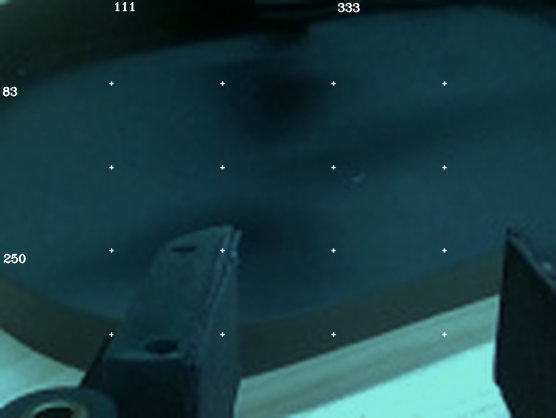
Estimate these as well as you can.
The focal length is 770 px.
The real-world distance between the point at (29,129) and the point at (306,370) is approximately 12cm.
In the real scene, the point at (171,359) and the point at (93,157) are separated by 19cm, point to point.
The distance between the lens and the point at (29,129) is 26cm.
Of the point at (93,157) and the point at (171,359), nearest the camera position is the point at (171,359).
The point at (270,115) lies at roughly 28cm from the camera.
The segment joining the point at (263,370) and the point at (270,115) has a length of 11cm.
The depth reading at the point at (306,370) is 22cm.
